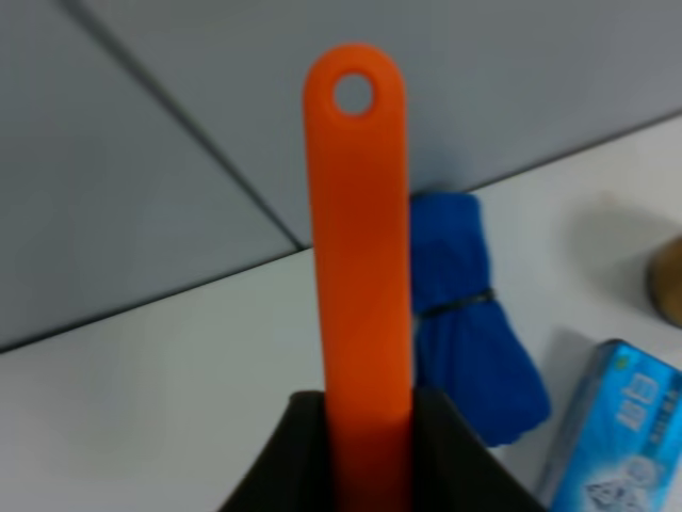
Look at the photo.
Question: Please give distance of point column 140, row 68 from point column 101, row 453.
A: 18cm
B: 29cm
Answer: B

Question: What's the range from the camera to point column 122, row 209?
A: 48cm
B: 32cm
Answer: B

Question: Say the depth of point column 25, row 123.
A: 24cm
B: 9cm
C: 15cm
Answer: A

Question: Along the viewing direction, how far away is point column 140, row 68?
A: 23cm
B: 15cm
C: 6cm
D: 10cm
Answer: A

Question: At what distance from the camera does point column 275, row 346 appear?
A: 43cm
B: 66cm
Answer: A

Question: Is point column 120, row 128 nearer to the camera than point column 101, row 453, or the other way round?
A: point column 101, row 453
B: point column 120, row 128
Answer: B

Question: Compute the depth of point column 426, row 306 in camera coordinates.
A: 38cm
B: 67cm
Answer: A

